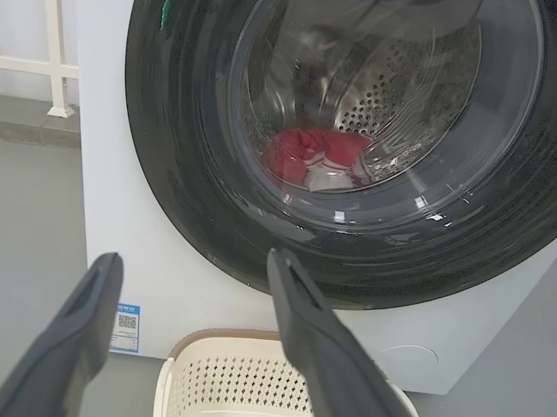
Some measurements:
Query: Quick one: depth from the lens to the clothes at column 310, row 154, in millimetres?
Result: ~535 mm
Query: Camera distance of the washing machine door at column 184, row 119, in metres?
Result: ~0.351 m
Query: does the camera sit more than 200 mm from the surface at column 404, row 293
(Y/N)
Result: Y
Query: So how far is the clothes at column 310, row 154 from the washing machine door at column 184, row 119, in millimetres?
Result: ~228 mm
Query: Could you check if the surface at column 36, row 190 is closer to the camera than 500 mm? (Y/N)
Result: N
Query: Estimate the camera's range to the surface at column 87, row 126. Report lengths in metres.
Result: ~0.355 m
